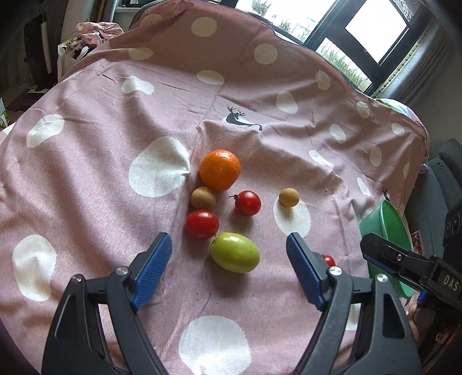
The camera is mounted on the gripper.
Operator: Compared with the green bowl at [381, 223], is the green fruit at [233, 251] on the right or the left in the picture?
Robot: left
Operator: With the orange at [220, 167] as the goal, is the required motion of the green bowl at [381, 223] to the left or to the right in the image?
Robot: left
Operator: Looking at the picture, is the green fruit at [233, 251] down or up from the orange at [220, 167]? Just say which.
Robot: down
